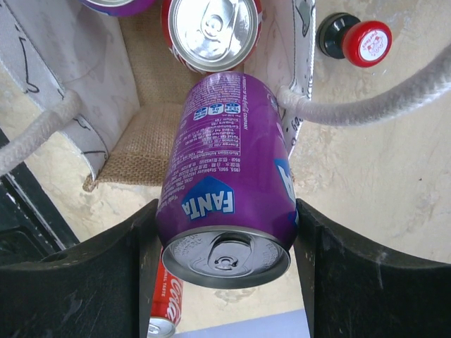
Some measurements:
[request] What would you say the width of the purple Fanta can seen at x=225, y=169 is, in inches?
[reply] Approx. 2.3 in.
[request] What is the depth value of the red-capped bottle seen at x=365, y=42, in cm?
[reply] Approx. 21.7 cm.
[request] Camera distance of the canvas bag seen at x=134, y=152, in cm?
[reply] Approx. 18.3 cm.
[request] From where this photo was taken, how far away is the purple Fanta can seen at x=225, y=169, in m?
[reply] Approx. 0.113 m.
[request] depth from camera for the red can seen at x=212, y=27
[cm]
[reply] Approx. 16.4 cm.
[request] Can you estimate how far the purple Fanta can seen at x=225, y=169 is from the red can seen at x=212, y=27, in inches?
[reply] Approx. 3.9 in.
